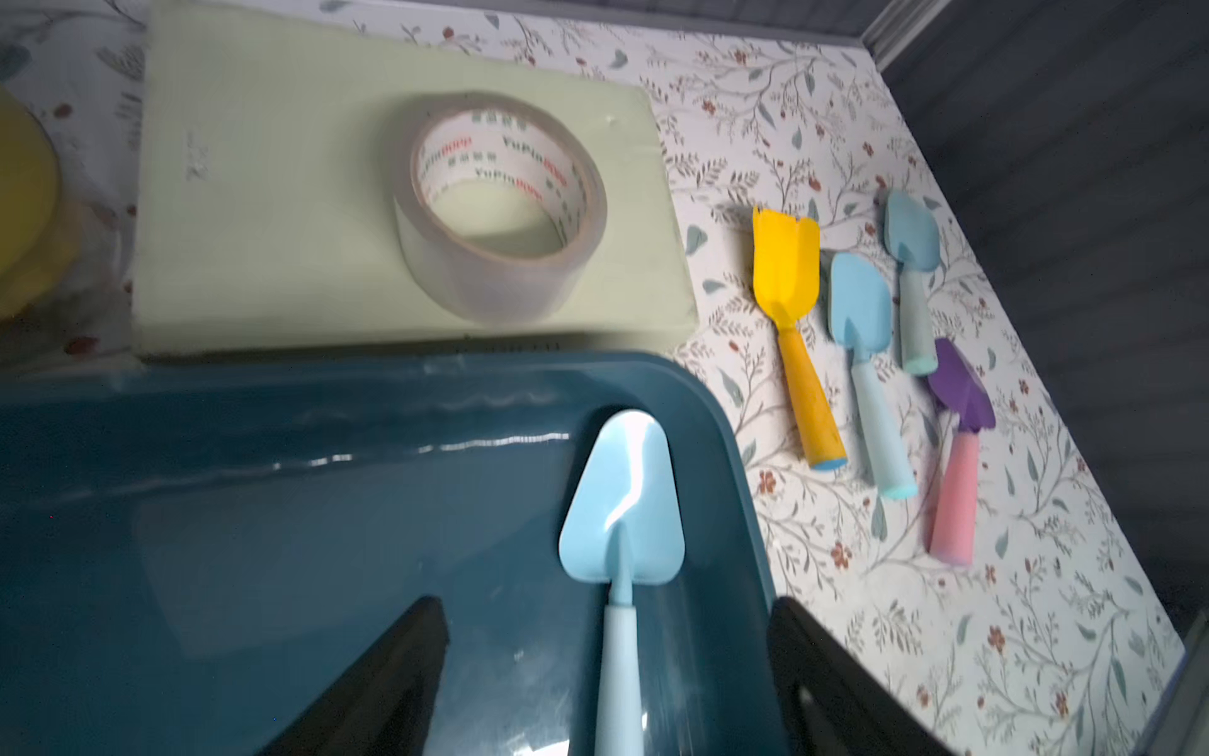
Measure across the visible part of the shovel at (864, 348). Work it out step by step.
True size ≈ 20.0 cm
Opposite edges: (851, 253), (886, 497)
Size in the image = √((886 − 851)² + (497 − 253)²) = 246 px
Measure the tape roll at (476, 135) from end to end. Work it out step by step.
True size ≈ 9.6 cm
Opposite edges: (397, 219), (604, 194)
Size in the image = √((604 − 397)² + (219 − 194)²) = 209 px
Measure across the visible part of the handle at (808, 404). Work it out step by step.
True size ≈ 10.4 cm
Opposite edges: (782, 331), (831, 469)
Size in the image = √((831 − 782)² + (469 − 331)²) = 146 px
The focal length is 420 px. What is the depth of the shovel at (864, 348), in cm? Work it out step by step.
Depth = focal length × true size / size in the image = 420 × 20.0 / 246 = 34.1 cm
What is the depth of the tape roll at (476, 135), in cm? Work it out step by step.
Depth = focal length × true size / size in the image = 420 × 9.6 / 209 = 19.3 cm
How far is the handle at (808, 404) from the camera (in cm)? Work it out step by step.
Depth = focal length × true size / size in the image = 420 × 10.4 / 146 = 29.9 cm
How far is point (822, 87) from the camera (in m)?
0.48
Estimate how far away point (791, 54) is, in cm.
47.3
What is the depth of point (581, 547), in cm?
23.4
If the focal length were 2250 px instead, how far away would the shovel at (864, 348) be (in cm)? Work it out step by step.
Depth = focal length × true size / size in the image = 2250 × 20.0 / 246 = 182.9 cm
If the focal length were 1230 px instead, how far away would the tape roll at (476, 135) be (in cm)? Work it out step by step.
Depth = focal length × true size / size in the image = 1230 × 9.6 / 209 = 56.5 cm
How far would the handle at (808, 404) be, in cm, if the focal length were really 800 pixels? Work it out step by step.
Depth = focal length × true size / size in the image = 800 × 10.4 / 146 = 57.0 cm
